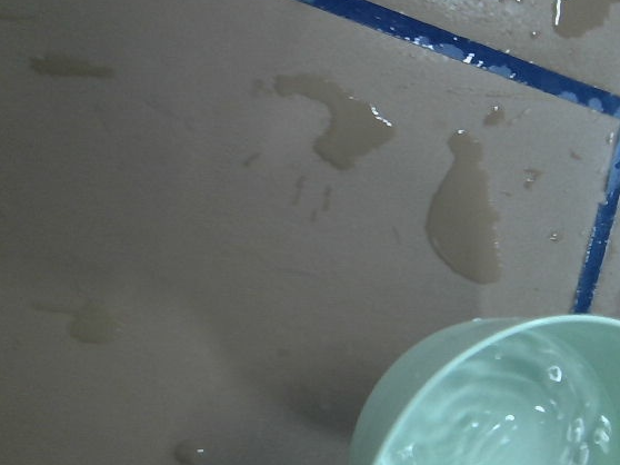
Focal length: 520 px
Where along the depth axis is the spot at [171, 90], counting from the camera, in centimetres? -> approx. 20.2 centimetres
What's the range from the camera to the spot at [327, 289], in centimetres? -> approx. 22.2 centimetres
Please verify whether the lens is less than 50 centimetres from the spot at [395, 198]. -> yes
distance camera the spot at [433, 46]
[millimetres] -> approx. 222 millimetres
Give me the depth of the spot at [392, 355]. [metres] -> approx. 0.230 metres
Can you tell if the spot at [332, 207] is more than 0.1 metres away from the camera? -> yes
